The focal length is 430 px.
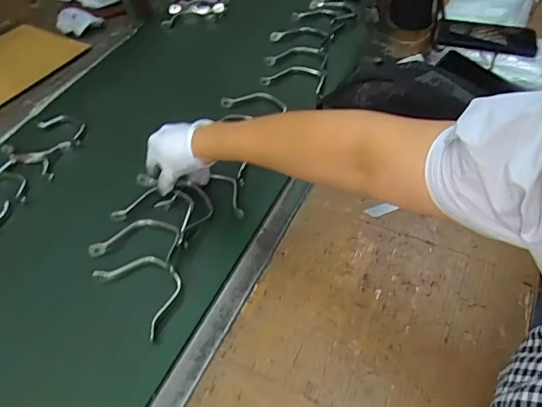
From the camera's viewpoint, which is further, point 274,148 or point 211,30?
point 211,30

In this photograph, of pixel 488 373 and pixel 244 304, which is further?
pixel 244 304

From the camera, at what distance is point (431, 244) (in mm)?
559

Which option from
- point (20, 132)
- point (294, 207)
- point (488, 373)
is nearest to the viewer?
point (488, 373)

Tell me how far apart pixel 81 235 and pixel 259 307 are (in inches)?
10.86

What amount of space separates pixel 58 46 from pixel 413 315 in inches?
35.05

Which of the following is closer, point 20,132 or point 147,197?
point 147,197

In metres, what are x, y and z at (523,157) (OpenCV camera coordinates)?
(0.157, -0.029, 0.263)

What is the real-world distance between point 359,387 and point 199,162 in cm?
32.5

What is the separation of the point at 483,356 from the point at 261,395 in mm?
248

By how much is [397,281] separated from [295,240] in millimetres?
144

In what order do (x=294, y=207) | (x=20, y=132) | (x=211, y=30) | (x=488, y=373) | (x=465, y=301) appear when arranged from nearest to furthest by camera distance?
(x=488, y=373)
(x=465, y=301)
(x=294, y=207)
(x=20, y=132)
(x=211, y=30)

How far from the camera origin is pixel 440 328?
49.0 centimetres

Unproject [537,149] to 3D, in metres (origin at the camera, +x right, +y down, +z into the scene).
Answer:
(0.163, -0.033, 0.257)

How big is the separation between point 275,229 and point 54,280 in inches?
11.56

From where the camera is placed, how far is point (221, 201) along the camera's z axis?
0.626 m

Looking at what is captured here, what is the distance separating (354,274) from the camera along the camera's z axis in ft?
1.784

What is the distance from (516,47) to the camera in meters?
0.718

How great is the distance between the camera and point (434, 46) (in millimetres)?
726

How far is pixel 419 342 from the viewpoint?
48.0 centimetres

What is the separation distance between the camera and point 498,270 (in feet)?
1.726

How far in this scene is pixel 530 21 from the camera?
839 mm

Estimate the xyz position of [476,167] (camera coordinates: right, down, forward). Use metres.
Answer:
(0.140, -0.025, 0.288)
